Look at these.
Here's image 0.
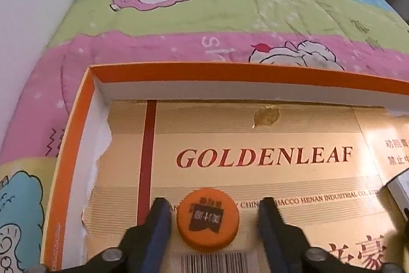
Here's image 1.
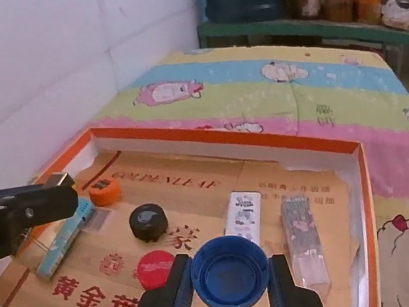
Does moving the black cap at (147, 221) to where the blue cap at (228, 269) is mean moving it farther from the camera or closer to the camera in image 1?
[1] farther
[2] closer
2

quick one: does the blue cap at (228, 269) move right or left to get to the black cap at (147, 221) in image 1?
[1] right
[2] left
2

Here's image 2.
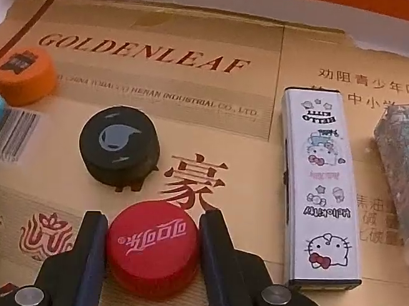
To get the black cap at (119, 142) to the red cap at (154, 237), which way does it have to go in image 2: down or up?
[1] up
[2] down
2

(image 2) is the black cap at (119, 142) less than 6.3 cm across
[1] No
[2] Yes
2

